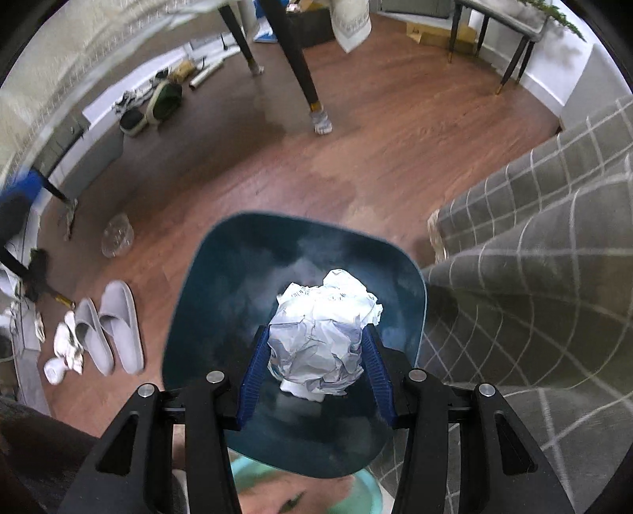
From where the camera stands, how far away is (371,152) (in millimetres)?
581

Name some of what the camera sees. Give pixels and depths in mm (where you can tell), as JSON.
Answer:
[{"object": "sofa", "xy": [534, 257]}, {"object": "crumpled white paper ball", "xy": [323, 340], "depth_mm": 115}, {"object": "dark teal trash bin", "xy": [222, 293], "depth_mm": 282}, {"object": "clear plastic cup", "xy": [117, 235]}]

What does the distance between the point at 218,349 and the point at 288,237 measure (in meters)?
0.17

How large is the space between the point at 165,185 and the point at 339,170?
1.737 feet

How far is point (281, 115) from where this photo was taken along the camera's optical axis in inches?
25.89

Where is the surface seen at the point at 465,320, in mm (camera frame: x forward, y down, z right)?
(227, 60, 165)

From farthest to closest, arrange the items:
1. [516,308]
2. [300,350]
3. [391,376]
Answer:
[516,308] > [300,350] > [391,376]

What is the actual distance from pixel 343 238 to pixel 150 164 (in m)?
0.84

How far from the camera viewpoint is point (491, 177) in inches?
8.35

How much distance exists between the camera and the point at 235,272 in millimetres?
300

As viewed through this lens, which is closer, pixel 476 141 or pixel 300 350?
pixel 300 350

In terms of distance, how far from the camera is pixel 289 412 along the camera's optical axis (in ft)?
1.16

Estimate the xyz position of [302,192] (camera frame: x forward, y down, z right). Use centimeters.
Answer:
(55.9, -17.5, -3.2)

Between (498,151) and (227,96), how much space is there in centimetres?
100.3

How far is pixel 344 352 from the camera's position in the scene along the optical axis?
0.11 meters

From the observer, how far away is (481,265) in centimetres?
14.8

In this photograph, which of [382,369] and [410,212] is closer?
[382,369]

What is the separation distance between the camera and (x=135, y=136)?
76.3cm
